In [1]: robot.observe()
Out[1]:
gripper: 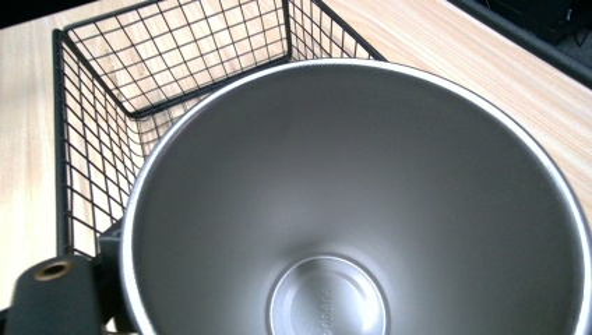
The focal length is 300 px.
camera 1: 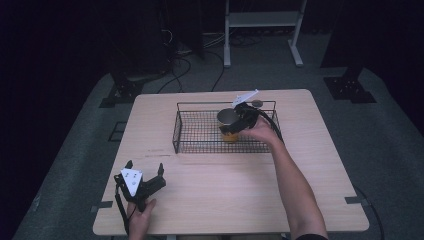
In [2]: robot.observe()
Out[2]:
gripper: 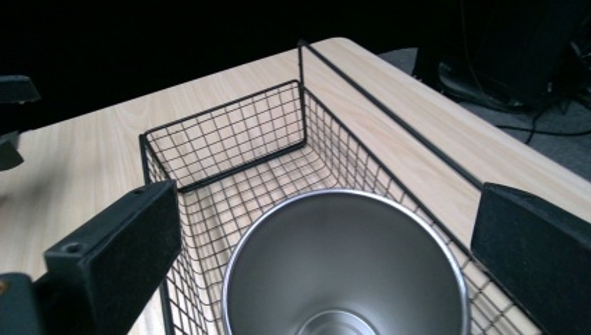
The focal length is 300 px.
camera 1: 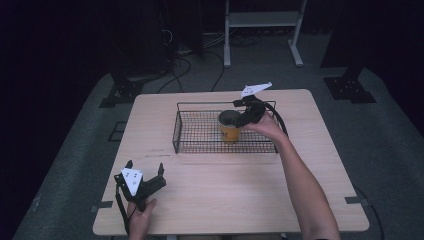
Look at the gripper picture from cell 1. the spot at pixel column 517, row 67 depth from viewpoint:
23.9 cm.
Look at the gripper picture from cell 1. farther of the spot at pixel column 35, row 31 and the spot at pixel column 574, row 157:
The spot at pixel column 35, row 31.
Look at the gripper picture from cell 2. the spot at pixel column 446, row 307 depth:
11.1 cm.
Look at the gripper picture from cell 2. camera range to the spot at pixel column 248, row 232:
12.6 cm.
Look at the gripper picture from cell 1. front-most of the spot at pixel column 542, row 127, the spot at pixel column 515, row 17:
The spot at pixel column 542, row 127.
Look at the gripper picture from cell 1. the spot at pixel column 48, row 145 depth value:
23.3 cm.
